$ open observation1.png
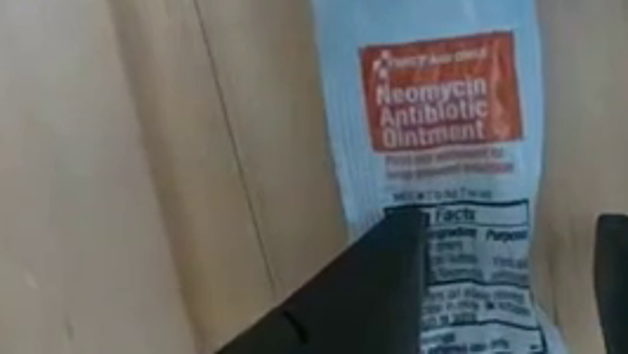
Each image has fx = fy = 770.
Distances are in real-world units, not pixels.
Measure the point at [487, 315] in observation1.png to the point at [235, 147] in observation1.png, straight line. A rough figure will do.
Somewhere around 4 centimeters.

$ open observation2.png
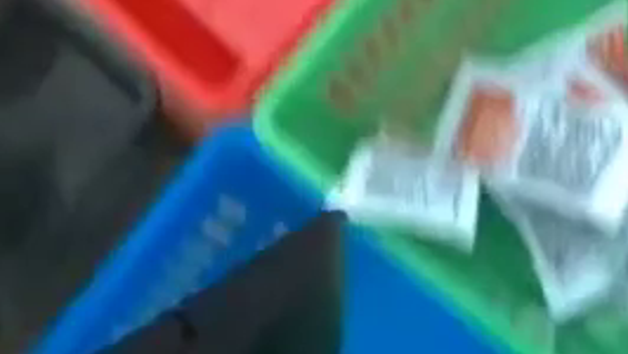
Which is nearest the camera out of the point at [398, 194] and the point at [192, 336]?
The nearer one is the point at [192, 336].

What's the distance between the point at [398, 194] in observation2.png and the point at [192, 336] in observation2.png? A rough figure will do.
Around 11 centimeters.

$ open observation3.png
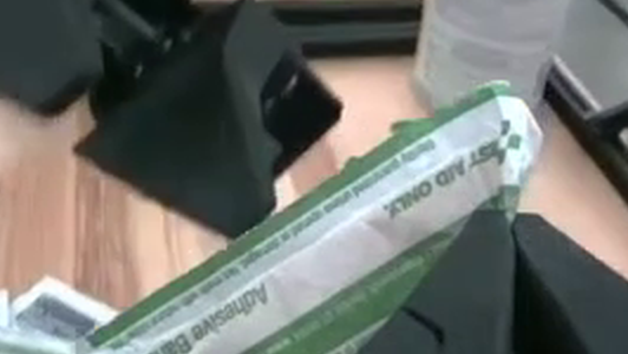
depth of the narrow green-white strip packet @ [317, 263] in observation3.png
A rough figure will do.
The depth is 10 centimeters.

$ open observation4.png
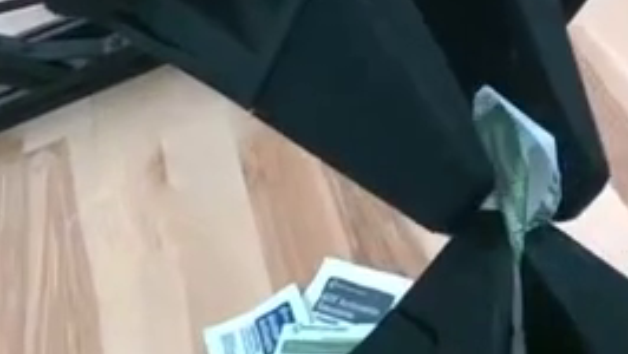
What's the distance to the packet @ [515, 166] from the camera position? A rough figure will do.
Close to 11 centimeters.

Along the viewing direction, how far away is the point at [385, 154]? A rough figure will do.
About 11 centimeters.

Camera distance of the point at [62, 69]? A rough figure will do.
I'd estimate 53 centimeters.

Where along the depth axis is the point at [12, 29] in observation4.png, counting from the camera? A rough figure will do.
The camera is 60 centimeters from the point at [12, 29] in observation4.png.

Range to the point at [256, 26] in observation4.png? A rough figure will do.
Depth: 12 centimeters.

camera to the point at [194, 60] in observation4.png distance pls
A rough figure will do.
It's roughly 12 centimeters from the lens.

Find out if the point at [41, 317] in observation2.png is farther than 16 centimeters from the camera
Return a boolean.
true

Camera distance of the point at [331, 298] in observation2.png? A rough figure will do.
Estimated at 10 centimeters.

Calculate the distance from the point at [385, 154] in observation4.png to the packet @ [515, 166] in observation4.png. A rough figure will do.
Estimated: 2 centimeters.

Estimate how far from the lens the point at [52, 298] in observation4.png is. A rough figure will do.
Approximately 44 centimeters.

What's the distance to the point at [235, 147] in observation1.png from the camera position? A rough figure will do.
Roughly 9 centimeters.

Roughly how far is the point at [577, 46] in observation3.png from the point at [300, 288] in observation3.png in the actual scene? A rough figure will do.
About 252 centimeters apart.

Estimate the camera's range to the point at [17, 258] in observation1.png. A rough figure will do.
I'd estimate 9 centimeters.

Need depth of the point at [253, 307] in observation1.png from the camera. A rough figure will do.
Looks like 10 centimeters.

